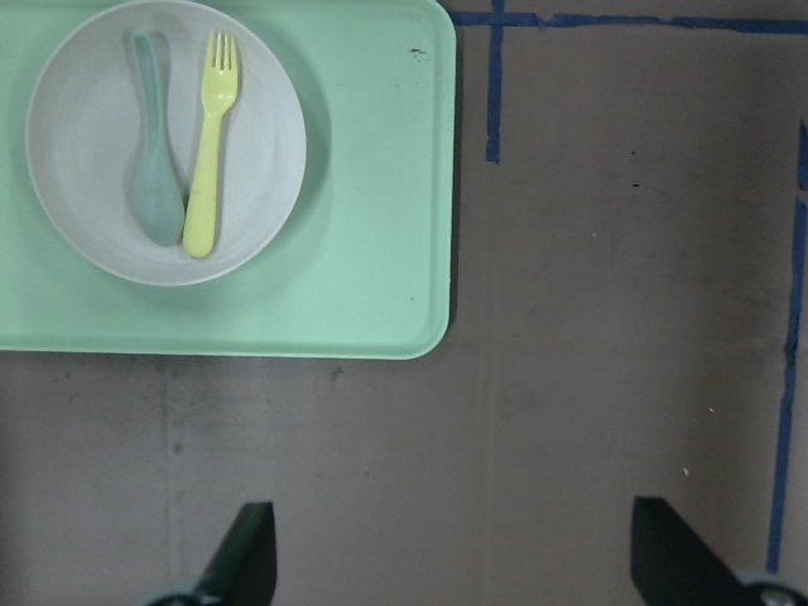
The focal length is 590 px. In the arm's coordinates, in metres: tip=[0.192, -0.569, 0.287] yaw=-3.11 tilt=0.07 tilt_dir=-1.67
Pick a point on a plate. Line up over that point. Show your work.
Plate: at (82, 129)
Spot straight below the gripper: (422, 368)
Error right in the picture ≈ -0.244 m
Error up in the picture ≈ 0.181 m
Picture right, in the arm's axes = (cos(yaw), sin(yaw)) = (cos(-3.11), sin(-3.11)) = (-1.000, -0.032)
Picture up, in the arm's axes = (-sin(yaw), cos(yaw)) = (0.032, -1.000)
Move = error right · picture right + error up · picture up = -0.244 · (-1.000, -0.032) + 0.181 · (0.032, -1.000) = (0.250, -0.173) m
Target = tip + move = (0.192, -0.569) + (0.250, -0.173) = (0.442, -0.742) m
Distance to move = √(0.250² + (-0.173)²) = 0.304 m
Lined up before moving (within 0.02 m)? 0.304 ≥ 0.02, so no
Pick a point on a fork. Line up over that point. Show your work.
Fork: at (220, 76)
Spot straight below the gripper: (422, 368)
Error right in the picture ≈ -0.140 m
Error up in the picture ≈ 0.215 m
Picture right, in the arm's axes = (cos(yaw), sin(yaw)) = (cos(-3.11), sin(-3.11)) = (-1.000, -0.032)
Picture up, in the arm's axes = (-sin(yaw), cos(yaw)) = (0.032, -1.000)
Move = error right · picture right + error up · picture up = -0.140 · (-1.000, -0.032) + 0.215 · (0.032, -1.000) = (0.147, -0.211) m
Target = tip + move = (0.192, -0.569) + (0.147, -0.211) = (0.339, -0.780) m
Distance to move = √(0.147² + (-0.211)²) = 0.257 m
Lined up before moving (within 0.02 m)? 0.257 ≥ 0.02, so no
